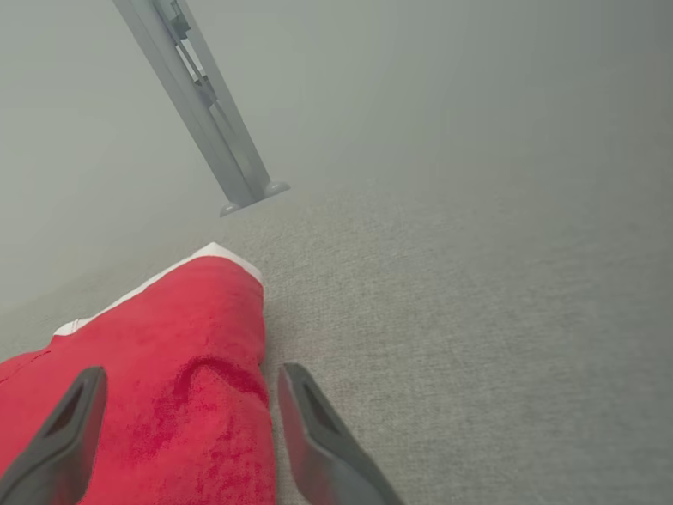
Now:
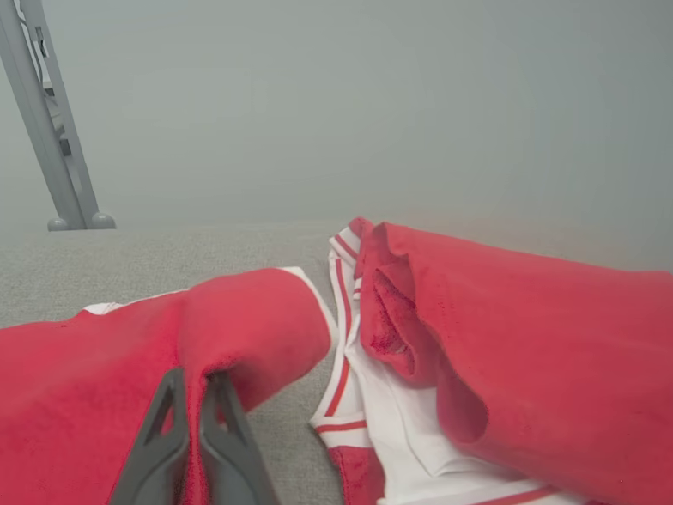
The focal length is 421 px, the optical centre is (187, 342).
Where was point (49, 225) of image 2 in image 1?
[221, 212]
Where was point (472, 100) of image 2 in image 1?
out of view
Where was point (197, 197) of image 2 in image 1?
[387, 121]
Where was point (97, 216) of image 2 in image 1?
[269, 187]
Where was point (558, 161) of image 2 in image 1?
out of view
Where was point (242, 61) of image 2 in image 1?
out of view
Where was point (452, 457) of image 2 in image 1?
out of view
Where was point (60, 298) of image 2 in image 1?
[339, 254]
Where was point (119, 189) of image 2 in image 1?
[290, 148]
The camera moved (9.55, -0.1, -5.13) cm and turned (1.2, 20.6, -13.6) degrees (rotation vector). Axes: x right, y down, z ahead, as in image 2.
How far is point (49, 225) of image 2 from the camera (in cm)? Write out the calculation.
In image 1: (221, 212)
Lens distortion: small
Without the rotation = (221, 212) rotated by (-1.2, -20.6, 13.6) degrees = (98, 212)
Parallax in x = 98 - 49 = 49 px
Pixels from centre = 98 - 187 = -89 px
Depth = (focal length × move right - pixels from centre × move ahead) / parallax = (421 × 9.55 - (-89) × (-5.13)) / 49 = (4020.55 - 456.57) / 49 = 3563.98 / 49 = 72.7 cm
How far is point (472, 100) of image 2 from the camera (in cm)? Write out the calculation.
In image 1: out of view, so can't triangulate
Estimated depth ≈ 50.5 cm
